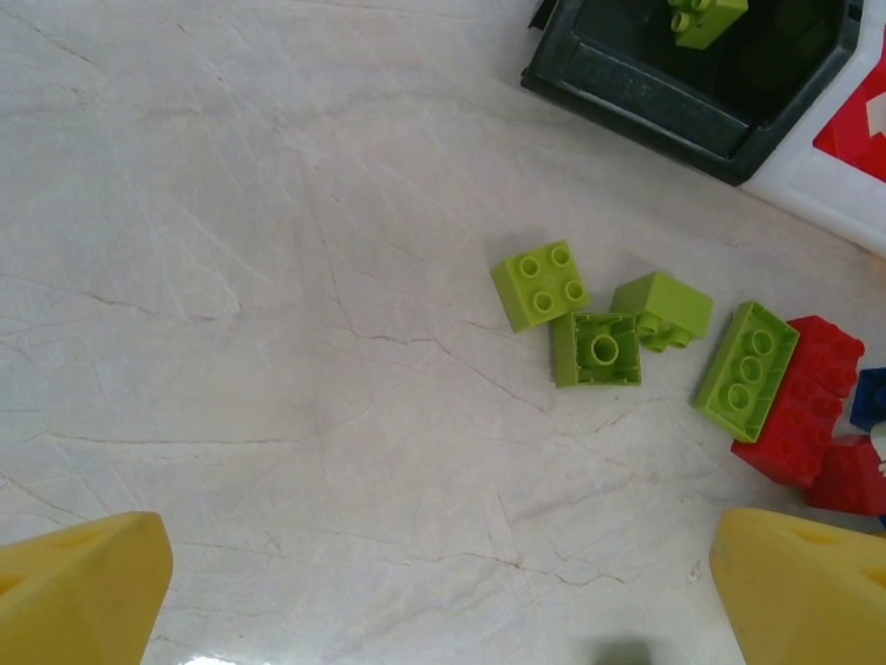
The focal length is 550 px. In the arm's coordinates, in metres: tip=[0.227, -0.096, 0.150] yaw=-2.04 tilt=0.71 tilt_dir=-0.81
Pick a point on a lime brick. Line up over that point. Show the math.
Lime brick: pixel (540, 284)
Spot straight below the gripper: (345, 486)
Gap right in the image ≈ 0.079 m
Gap up in the image ≈ 0.084 m
Image right, in the arm's axes = (cos(yaw), sin(yaw)) = (cos(-2.04), sin(-2.04)) = (-0.452, -0.892)
Image up, in the arm's axes = (-sin(yaw), cos(yaw)) = (0.892, -0.452)
Move = gap right × image right + gap up × image up = 0.079 × (-0.452, -0.892) + 0.084 × (0.892, -0.452) = (0.039, -0.108) m
Goal = tip + move = (0.227, -0.096) + (0.039, -0.108) = (0.266, -0.204) m
Distance to move = √(0.039² + (-0.108)²) = 0.115 m
Lined up already (within 0.02 m)? 0.115 ≥ 0.02, so no
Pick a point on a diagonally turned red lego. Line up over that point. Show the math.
Diagonally turned red lego: pixel (785, 453)
Spot straight below the gripper: (345, 486)
Gap right in the image ≈ 0.200 m
Gap up in the image ≈ 0.011 m
Image right, in the arm's axes = (cos(yaw), sin(yaw)) = (cos(-2.04), sin(-2.04)) = (-0.452, -0.892)
Image up, in the arm's axes = (-sin(yaw), cos(yaw)) = (0.892, -0.452)
Move = gap right × image right + gap up × image up = 0.200 × (-0.452, -0.892) + 0.011 × (0.892, -0.452) = (-0.081, -0.183) m
Goal = tip + move = (0.227, -0.096) + (-0.081, -0.183) = (0.146, -0.279) m
Distance to move = √((-0.081)² + (-0.183)²) = 0.200 m
Lined up already (within 0.02 m)? 0.200 ≥ 0.02, so no
